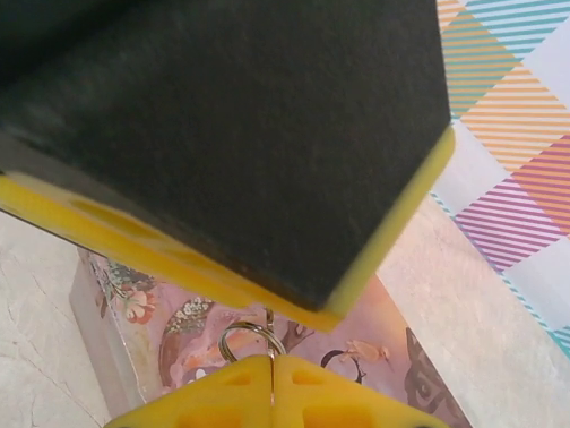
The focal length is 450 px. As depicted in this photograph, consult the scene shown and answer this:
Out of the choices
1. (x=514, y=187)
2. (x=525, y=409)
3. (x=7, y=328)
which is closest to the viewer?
(x=7, y=328)

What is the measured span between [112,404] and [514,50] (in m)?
0.504

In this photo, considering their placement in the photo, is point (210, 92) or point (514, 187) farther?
point (514, 187)

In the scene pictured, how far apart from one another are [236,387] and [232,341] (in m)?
0.167

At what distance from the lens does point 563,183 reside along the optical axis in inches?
19.22

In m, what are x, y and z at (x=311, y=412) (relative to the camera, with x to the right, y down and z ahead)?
(0.004, 0.032, 0.071)

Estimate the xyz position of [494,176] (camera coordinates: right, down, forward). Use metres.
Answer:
(0.246, -0.045, 0.532)

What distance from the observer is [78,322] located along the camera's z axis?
279 mm

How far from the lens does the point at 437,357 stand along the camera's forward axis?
417 mm

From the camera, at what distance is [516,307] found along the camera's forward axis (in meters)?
0.518

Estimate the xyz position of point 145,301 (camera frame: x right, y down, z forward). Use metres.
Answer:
(-0.072, 0.045, 0.225)

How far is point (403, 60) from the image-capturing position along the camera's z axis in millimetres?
56

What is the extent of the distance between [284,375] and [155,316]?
159 millimetres

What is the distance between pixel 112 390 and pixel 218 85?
0.845ft

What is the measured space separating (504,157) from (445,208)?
96mm

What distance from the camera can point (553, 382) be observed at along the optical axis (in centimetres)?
47.7

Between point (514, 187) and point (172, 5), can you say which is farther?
point (514, 187)

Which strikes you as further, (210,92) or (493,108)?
(493,108)

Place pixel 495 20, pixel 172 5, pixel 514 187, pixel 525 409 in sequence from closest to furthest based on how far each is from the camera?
1. pixel 172 5
2. pixel 525 409
3. pixel 495 20
4. pixel 514 187

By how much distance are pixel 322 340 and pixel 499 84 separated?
0.387m

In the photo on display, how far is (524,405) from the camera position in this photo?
436 mm

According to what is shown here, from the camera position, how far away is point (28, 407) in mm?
247

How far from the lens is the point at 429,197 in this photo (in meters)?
0.561
